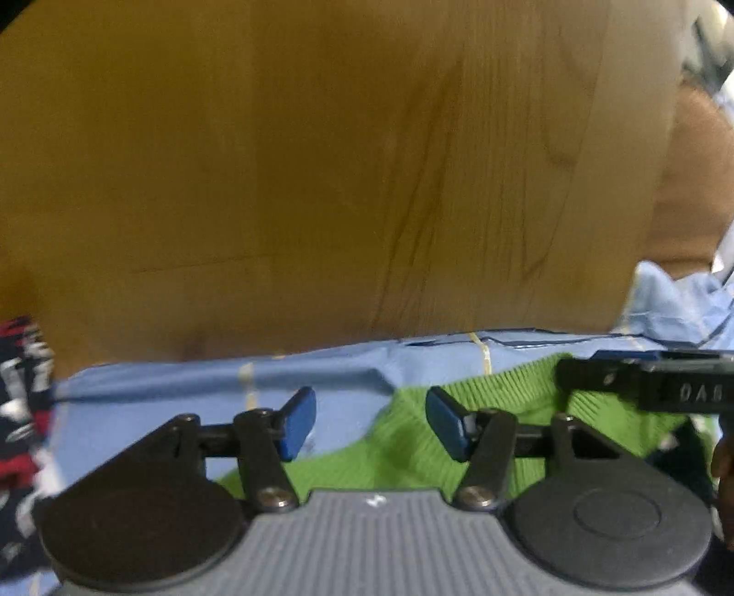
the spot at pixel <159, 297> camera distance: 0.165 meters.
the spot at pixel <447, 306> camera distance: 0.219 meters.
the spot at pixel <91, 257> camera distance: 0.132 meters.
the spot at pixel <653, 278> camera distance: 0.222 meters.
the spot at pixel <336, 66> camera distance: 0.108 meters.
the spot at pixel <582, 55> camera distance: 0.111 meters.
